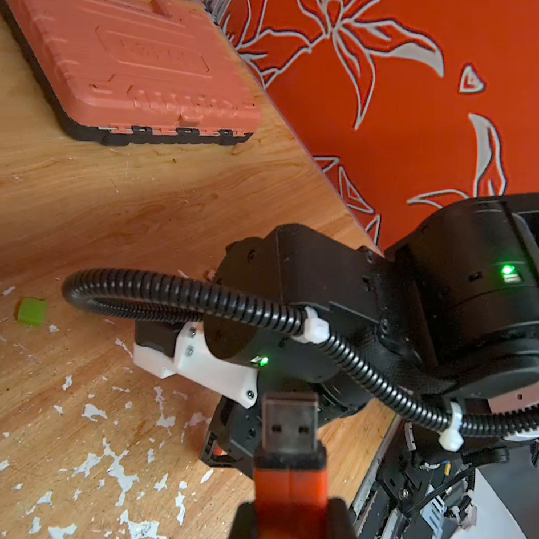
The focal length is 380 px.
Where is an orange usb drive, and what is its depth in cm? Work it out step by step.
Position in the image: (290, 475)
Endpoints: (255, 501), (327, 501)
Span in the image = 327 - 255 = 72 px
True span ~ 1.6 cm
Depth = focal length * true span / span in the image = 380 * 1.6 / 72 = 8.4 cm
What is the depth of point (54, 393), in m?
0.296
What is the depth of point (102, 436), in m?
0.304
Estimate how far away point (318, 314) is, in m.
0.143
